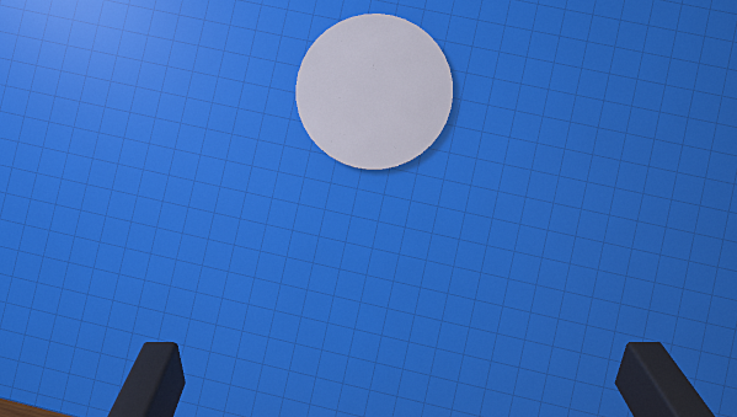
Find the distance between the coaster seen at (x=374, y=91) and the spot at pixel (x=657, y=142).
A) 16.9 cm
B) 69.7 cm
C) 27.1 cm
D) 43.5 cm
A
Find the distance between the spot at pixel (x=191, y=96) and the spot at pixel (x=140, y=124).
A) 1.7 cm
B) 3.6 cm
B
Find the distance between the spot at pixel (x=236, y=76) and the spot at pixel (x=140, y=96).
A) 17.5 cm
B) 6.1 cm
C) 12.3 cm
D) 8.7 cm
B
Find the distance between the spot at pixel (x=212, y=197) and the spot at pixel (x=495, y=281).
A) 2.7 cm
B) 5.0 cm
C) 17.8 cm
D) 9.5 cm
C
